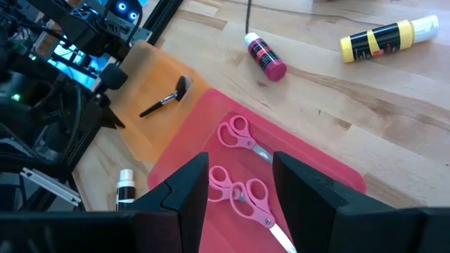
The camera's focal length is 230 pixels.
The gripper is over the pink bottle at (272, 65) and must go to the yellow bottle at (391, 38). Which way across the image should it move, left or right?
Answer: right
Excluding the object nearer the right edge of the view, which one remains, the yellow bottle at (391, 38) or the pink bottle at (272, 65)?
Answer: the pink bottle
